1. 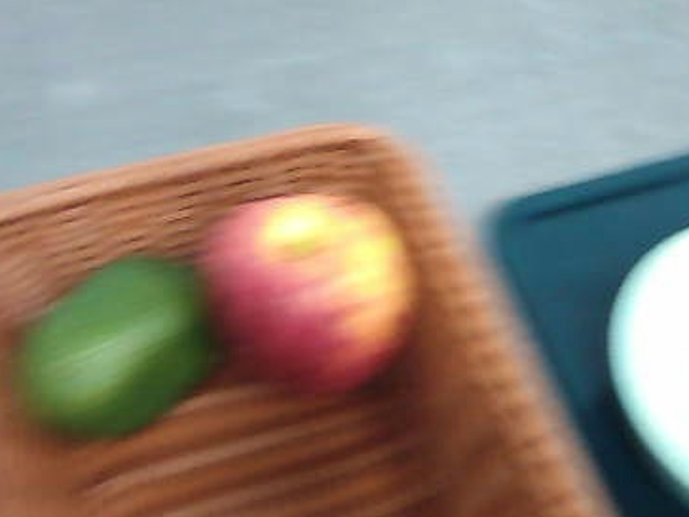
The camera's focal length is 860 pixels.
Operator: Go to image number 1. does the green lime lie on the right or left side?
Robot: left
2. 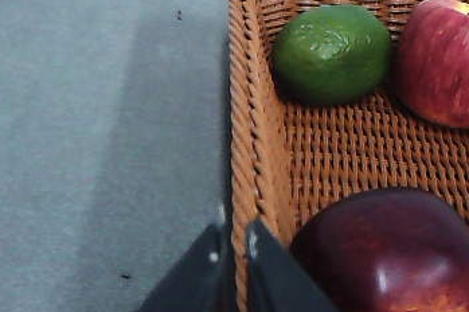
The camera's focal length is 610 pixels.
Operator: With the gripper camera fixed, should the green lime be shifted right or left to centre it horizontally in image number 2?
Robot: left
